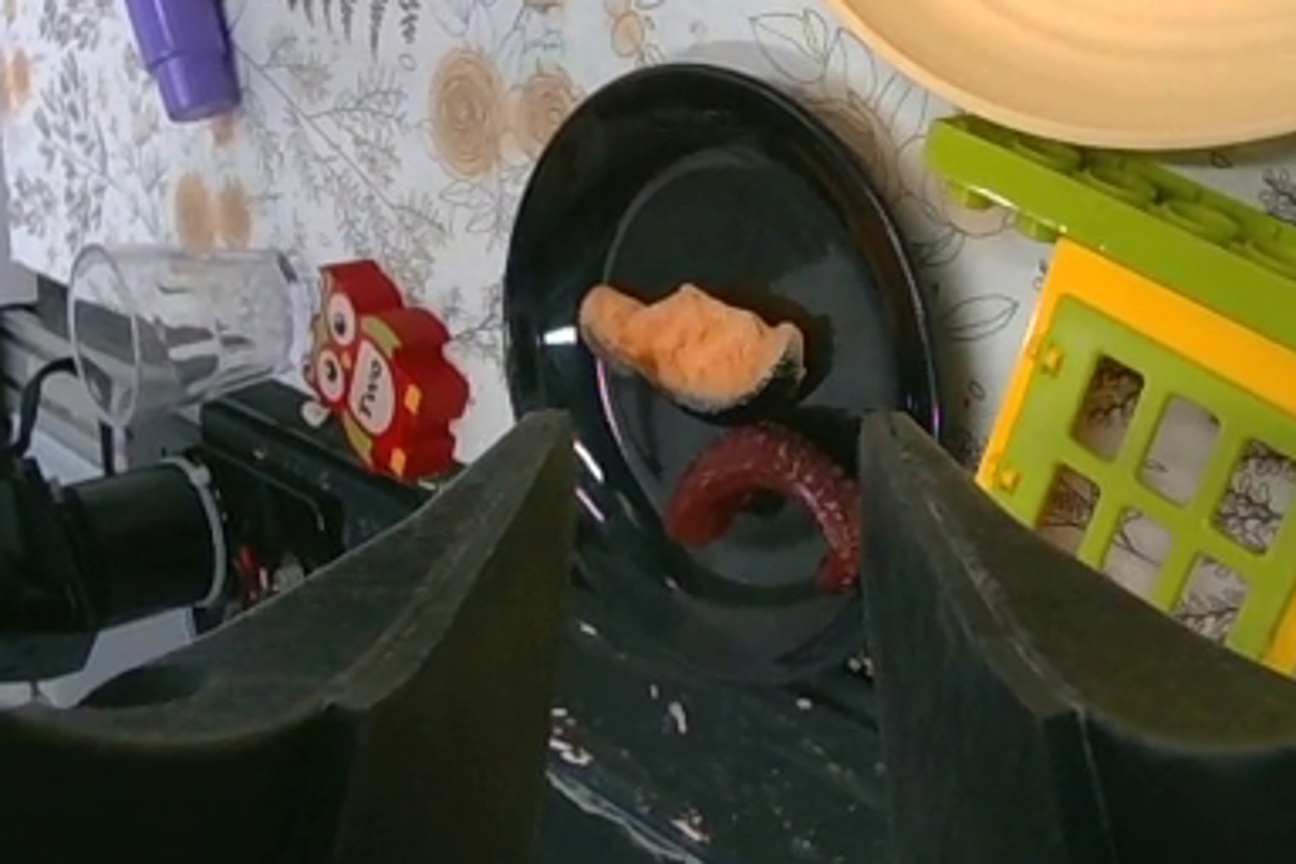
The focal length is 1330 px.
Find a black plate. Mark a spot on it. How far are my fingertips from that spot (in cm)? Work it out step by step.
Where the fingertips would meet: pixel (714, 445), depth: about 14.9 cm
Black plate: pixel (693, 173), depth: about 32.6 cm
Ahead = object depth - fingertip depth = 32.6 - 14.9 = 17.7 cm
Right of the fingertips: about -0.7 cm
Down from the fingertips: about -4.4 cm
Total distance = sqrt(ahead^2 + right^2 + down^2) = sqrt(17.7^2 + (-0.7)^2 + (-4.4)^2) = 18.3 cm
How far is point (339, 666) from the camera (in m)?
0.078
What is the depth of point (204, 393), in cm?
46.6
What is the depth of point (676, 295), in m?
0.326
